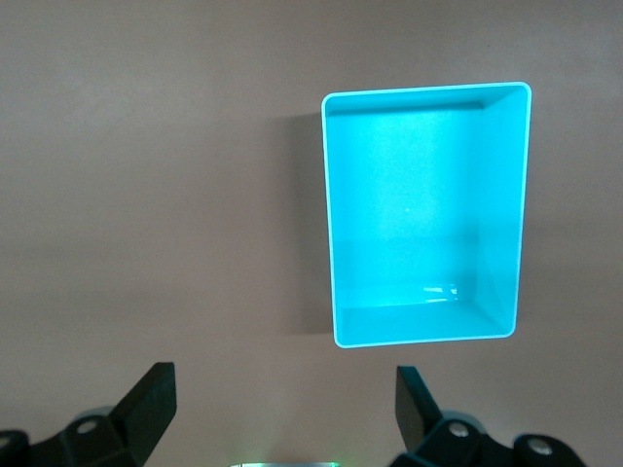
Q1. Please identify which of the spot at x=259, y=395 and the spot at x=159, y=179 is nearest the camera.
A1. The spot at x=159, y=179.

Q2. Range to the spot at x=60, y=350? Round it.
A2. Approx. 61 cm.

Q3. Where along the depth axis is the spot at x=245, y=224, counting from the camera? Round it.
A3. Approx. 56 cm.

Q4. What's the depth to the spot at x=74, y=304? Round it.
A4. Approx. 59 cm.

Q5. From where this photo was taken, how far away is the spot at x=46, y=381? Round it.
A5. Approx. 62 cm.

Q6. Camera-to-spot at x=521, y=308 range? Round it.
A6. Approx. 60 cm.

